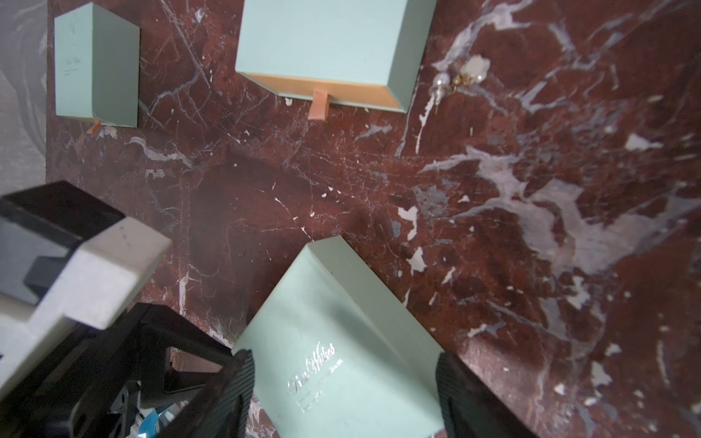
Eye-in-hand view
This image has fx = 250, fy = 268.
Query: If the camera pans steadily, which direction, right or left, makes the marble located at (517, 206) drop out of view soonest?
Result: left
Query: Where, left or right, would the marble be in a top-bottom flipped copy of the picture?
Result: right
